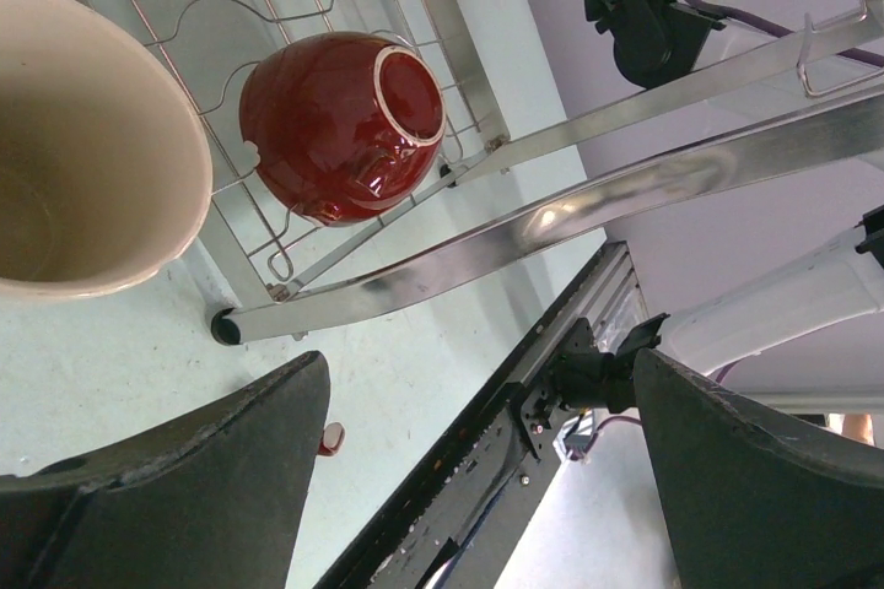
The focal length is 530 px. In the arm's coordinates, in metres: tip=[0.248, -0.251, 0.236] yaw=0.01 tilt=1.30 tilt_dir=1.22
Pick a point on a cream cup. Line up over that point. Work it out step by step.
Cream cup: pixel (60, 160)
Where the gripper would land: (153, 392)
Gap right in the image ≈ -0.069 m
Gap up in the image ≈ 0.093 m
Image right, in the arm's axes = (cos(yaw), sin(yaw)) = (cos(0.01), sin(0.01)) = (1.000, 0.010)
Image up, in the arm's axes = (-sin(yaw), cos(yaw)) = (-0.010, 1.000)
Move = gap right × image right + gap up × image up = -0.069 × (1.000, 0.010) + 0.093 × (-0.010, 1.000) = (-0.070, 0.092) m
Goal = tip + move = (0.248, -0.251) + (-0.070, 0.092) = (0.178, -0.159) m
Length of the move = √((-0.070)² + 0.092²) = 0.116 m
Lined up before moving (within 0.02 m)? 0.116 ≥ 0.02, so no
